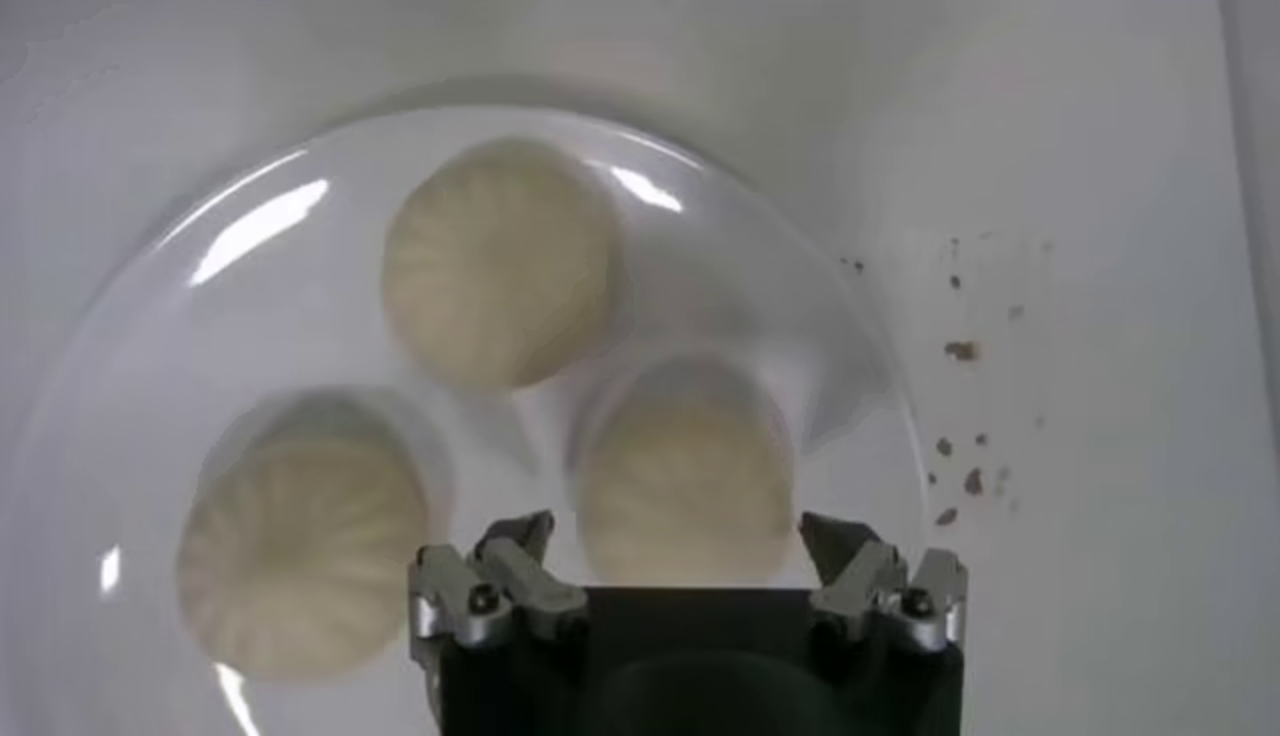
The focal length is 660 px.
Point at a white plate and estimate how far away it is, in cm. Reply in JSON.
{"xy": [121, 383], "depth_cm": 21.4}
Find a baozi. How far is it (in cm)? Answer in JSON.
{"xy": [503, 261], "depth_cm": 21.9}
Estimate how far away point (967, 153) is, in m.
0.28
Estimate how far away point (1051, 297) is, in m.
0.28
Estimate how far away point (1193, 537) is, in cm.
28.6
